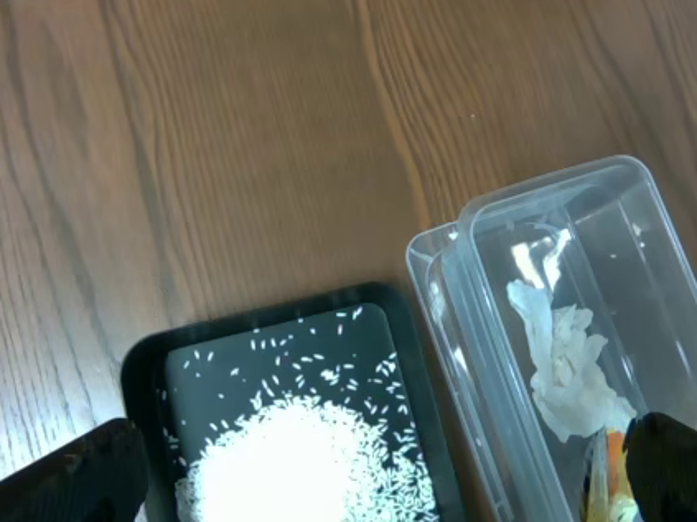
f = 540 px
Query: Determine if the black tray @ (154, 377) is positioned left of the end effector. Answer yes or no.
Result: yes
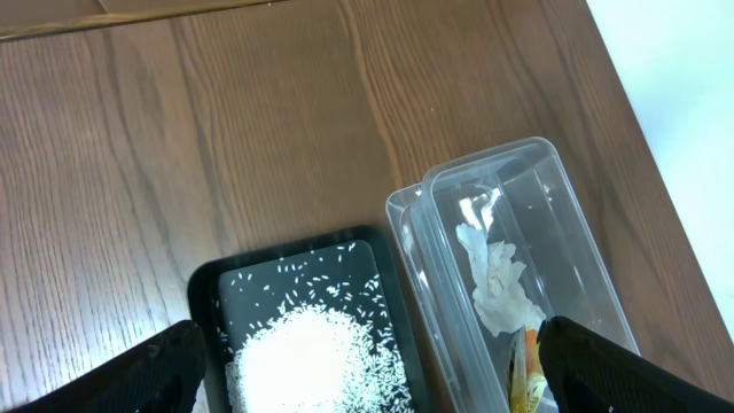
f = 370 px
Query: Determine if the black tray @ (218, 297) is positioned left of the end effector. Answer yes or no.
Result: yes
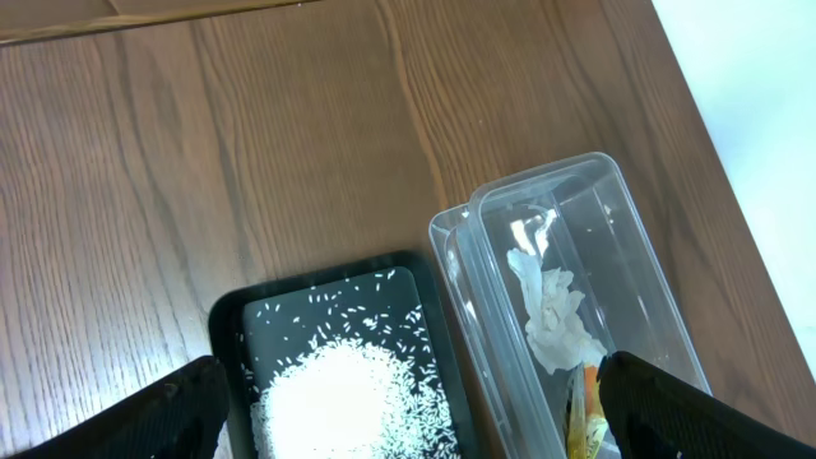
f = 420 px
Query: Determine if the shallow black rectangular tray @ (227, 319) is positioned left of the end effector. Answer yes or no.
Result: yes
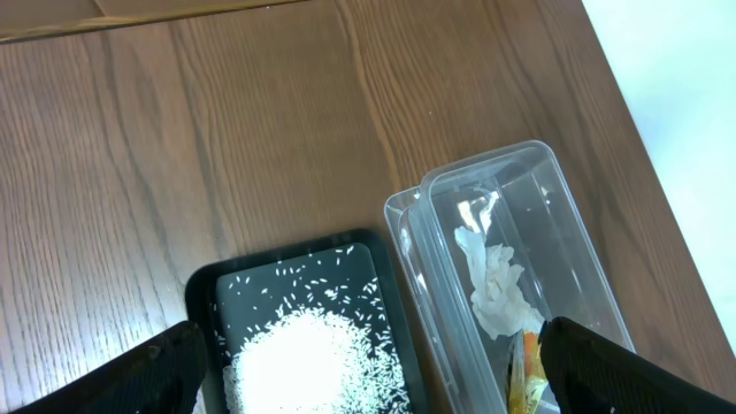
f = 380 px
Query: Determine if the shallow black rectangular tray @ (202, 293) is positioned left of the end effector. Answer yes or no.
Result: yes
